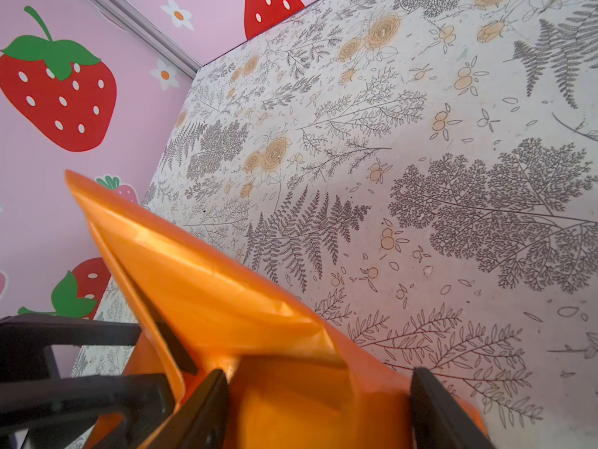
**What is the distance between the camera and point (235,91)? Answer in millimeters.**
505

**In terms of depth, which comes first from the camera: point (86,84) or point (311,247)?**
point (311,247)

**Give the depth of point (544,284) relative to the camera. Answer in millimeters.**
151

